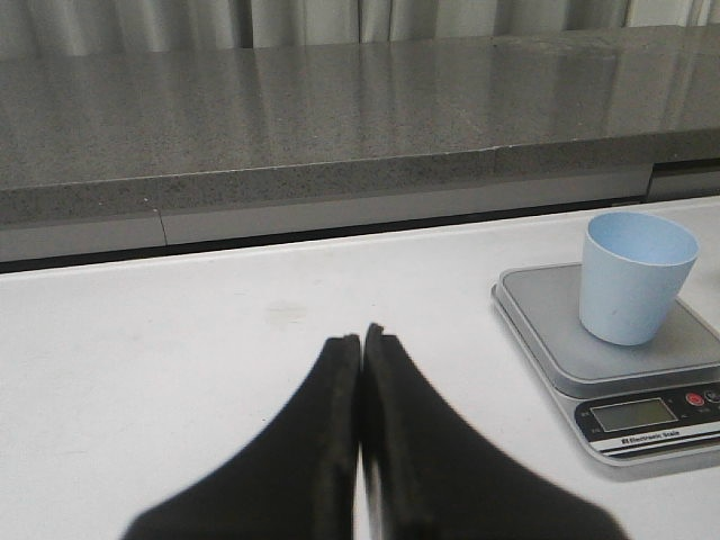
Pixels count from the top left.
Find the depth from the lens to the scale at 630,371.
Somewhere near 402 millimeters.
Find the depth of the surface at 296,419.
Somewhere near 86 millimeters.
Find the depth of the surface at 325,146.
Somewhere near 628 millimeters.
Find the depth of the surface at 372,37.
Somewhere near 1142 millimeters.
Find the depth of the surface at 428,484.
Somewhere near 66 millimeters.
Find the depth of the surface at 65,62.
Somewhere near 1007 millimeters.
